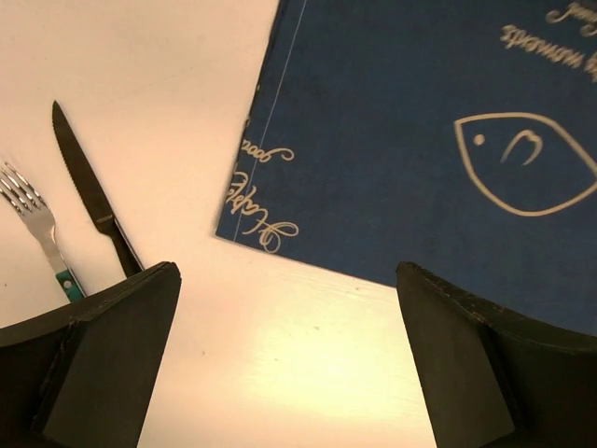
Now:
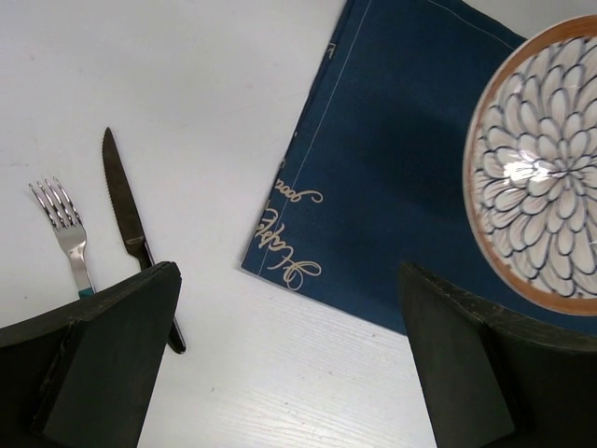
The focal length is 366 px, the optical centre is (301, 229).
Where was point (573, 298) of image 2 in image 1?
moved
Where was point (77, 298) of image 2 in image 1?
[56, 283]
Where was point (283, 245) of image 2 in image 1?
[256, 208]
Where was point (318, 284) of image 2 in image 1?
[296, 244]
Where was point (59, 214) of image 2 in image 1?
[21, 199]
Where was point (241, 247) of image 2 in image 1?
[213, 214]
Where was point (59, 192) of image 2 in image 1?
[15, 177]
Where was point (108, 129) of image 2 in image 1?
[55, 102]
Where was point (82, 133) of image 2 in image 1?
[28, 109]
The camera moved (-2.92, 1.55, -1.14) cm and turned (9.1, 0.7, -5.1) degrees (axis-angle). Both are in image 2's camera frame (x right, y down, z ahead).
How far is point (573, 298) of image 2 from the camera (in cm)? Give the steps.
Match in image 1: it moved, so can't triangulate
Depth ~ 26.4 cm
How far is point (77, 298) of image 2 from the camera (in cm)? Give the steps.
Match in image 1: (56, 283)
Lens distortion: small
Corrected for the turn = (56, 283) rotated by (-9.1, -0.7, 5.1) degrees = (35, 321)
Parallax in x = 35 - 77 = -42 px
Pixels from centre = 35 - 301 = -266 px
Depth = (focal length * move right - pixels from centre * move ahead) / parallax = (366 * (-2.92) - (-266) * (-1.14)) / (-42) = (-1068.72 - 303.24) / (-42) = -1371.96 / (-42) = 32.7 cm
